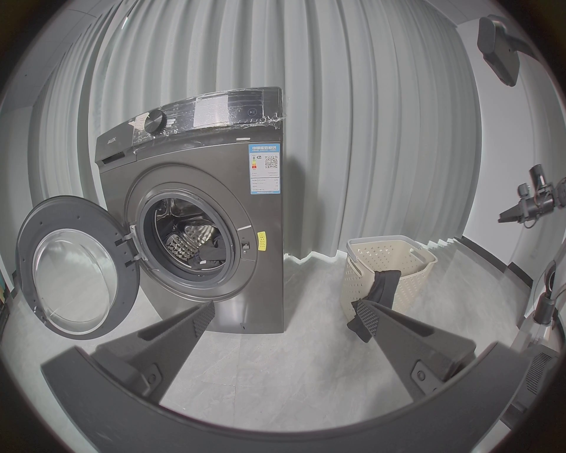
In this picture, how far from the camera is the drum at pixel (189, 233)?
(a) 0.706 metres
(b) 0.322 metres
(a)
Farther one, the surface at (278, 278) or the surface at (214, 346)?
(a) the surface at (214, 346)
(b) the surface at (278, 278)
(a)
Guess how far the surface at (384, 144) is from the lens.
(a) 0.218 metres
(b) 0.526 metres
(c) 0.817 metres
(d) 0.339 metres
(c)
